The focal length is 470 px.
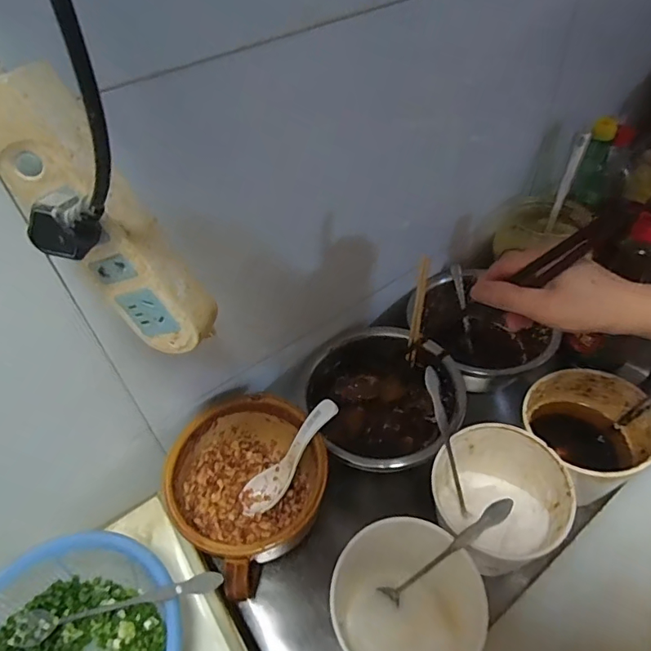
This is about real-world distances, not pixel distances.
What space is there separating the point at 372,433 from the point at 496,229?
1.109ft

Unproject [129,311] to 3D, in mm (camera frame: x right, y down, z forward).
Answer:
(-121, -9, 283)

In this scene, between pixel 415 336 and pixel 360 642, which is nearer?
pixel 360 642

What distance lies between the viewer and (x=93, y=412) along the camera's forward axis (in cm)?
50.5

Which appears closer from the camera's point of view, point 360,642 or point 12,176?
point 12,176

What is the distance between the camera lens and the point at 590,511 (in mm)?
482

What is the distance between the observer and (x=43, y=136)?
0.698 feet

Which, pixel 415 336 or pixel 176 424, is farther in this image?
pixel 415 336

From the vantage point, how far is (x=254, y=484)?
0.482 metres

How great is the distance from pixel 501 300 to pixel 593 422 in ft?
0.701

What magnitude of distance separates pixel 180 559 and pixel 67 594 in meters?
0.092

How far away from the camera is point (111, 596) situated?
390 millimetres

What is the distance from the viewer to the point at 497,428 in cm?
45.2

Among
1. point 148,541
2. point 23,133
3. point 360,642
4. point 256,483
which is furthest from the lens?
point 256,483

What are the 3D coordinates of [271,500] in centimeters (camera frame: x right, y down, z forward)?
(-5.5, 17.4, 47.3)

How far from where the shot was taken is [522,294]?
381 mm

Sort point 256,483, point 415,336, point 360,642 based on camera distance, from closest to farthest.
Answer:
point 360,642
point 256,483
point 415,336

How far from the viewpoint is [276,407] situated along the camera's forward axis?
0.483m

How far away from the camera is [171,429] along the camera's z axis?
18.65 inches

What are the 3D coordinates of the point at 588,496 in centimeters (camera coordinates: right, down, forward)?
(26.3, 17.1, 49.0)

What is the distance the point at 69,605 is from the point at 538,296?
1.479ft

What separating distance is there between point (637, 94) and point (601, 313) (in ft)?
1.576

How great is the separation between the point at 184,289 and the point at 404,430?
1.046 ft
